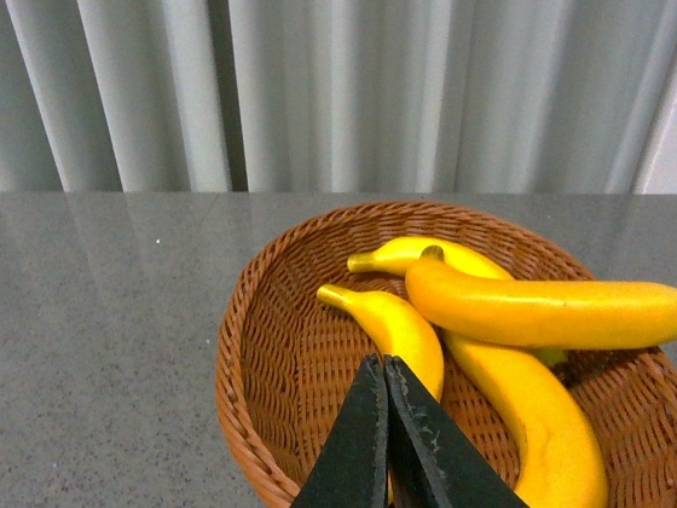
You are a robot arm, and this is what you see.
Operator: Let me know the depth of the bananas at (544,315). Give it in millimeters.
Robot: 289
Operator: Which is more close to camera, point (364,183) or point (461,399)?
Robot: point (461,399)
Operator: What's the as-the-crow-flies distance from point (364,183) to the bananas at (544,315) (millimeters)?
Robot: 411
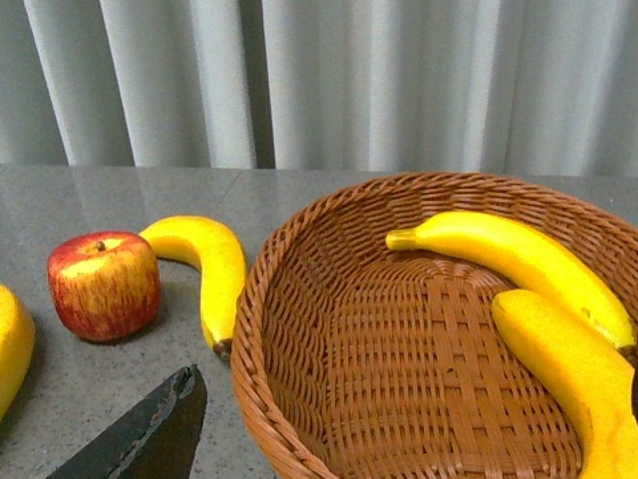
Operator: Let me know the depth of the banana at (206,265). Give it in millimeters.
Robot: 390
Operator: Which is more close to camera, point (79,365) or point (504,20)?
Robot: point (79,365)
Operator: What's the as-the-crow-flies distance from the banana at (206,265) to the apple at (101,282) (millimeters)?
Robot: 73
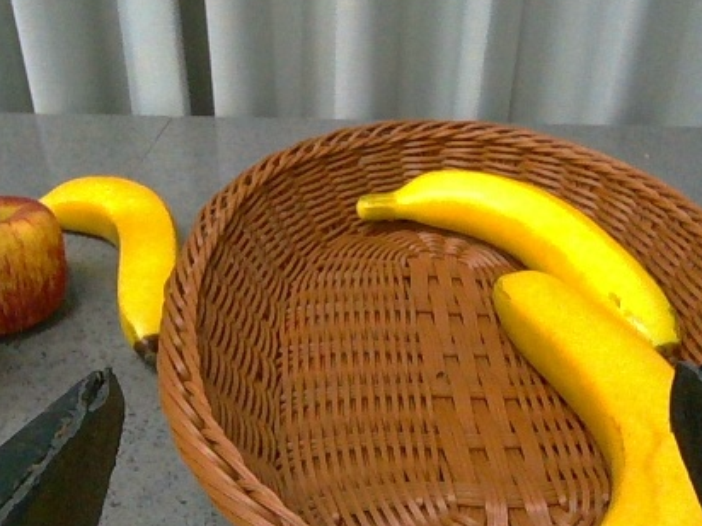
Operator: Let me know the depth of point (278,143). Give it in millimeters.
Robot: 580
Operator: Which is more close to camera, point (573,516) or point (278,186)?
Robot: point (573,516)
Operator: What's the as-the-crow-flies distance from point (278,143) to point (290,373) (millimeters)?
Robot: 307
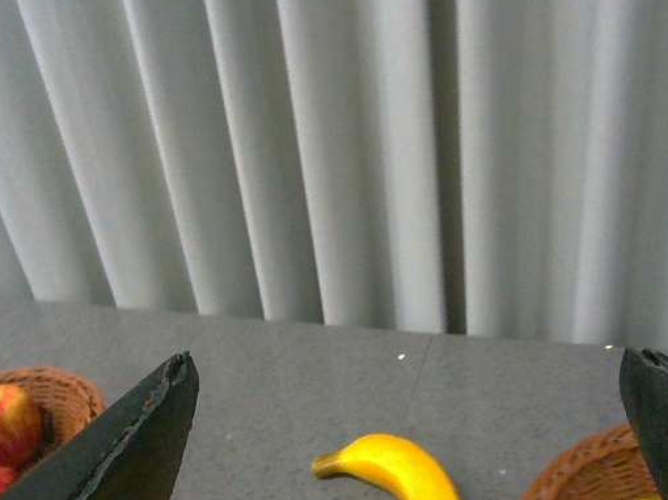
Operator: Let me know the depth of point (38,190). Give it in millimeters.
Robot: 744
Operator: Which is more close to camera, the banana at (414,482) or point (380,104)?
Robot: banana at (414,482)
Operator: What's the as-the-crow-flies distance from point (20,113) to the banana at (414,482) (millimeters)?
Robot: 675
